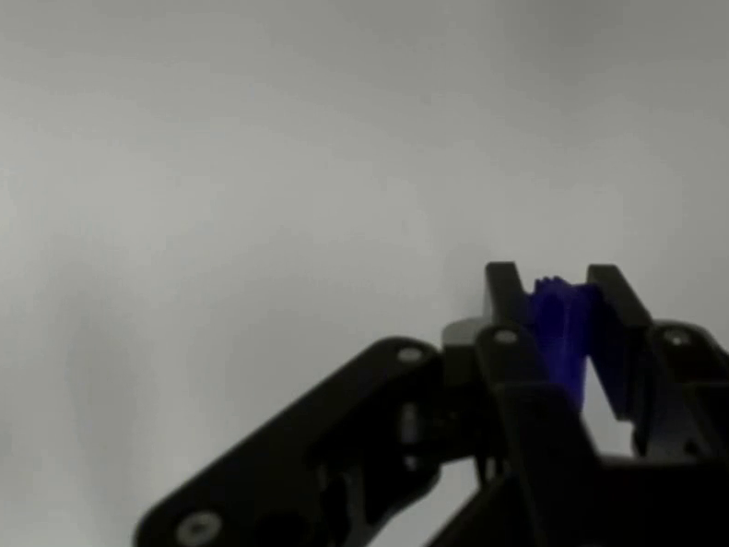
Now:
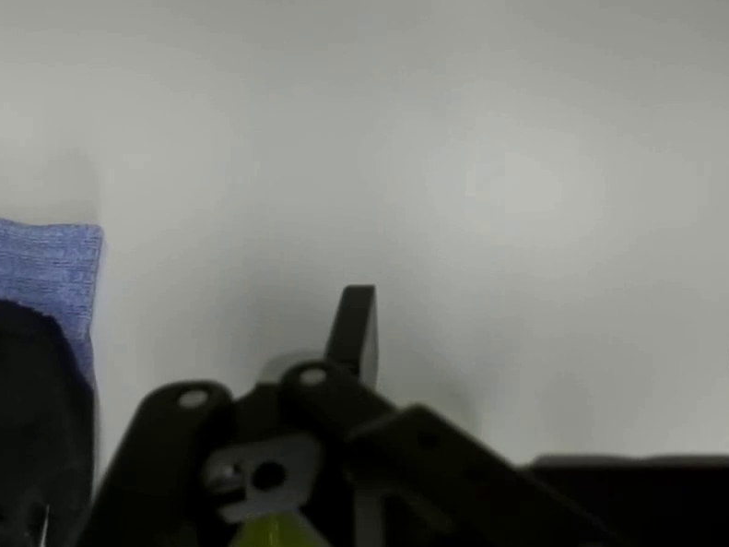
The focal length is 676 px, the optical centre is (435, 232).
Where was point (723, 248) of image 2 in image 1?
hidden
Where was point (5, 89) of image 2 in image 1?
out of view
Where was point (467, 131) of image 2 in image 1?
[207, 198]
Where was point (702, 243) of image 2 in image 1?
hidden
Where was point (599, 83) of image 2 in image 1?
[380, 132]
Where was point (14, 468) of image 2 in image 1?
out of view
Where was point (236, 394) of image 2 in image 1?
on the gripper
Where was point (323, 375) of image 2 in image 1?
on the gripper
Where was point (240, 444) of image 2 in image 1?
on the gripper
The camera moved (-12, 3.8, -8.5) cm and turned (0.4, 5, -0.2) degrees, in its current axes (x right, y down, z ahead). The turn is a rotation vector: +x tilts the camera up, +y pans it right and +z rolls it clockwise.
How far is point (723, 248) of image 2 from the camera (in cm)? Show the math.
In image 1: hidden, so can't triangulate
Depth by eye ≈ 31.4 cm
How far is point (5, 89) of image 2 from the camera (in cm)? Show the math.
In image 1: out of view, so can't triangulate
Depth by eye ≈ 33.6 cm
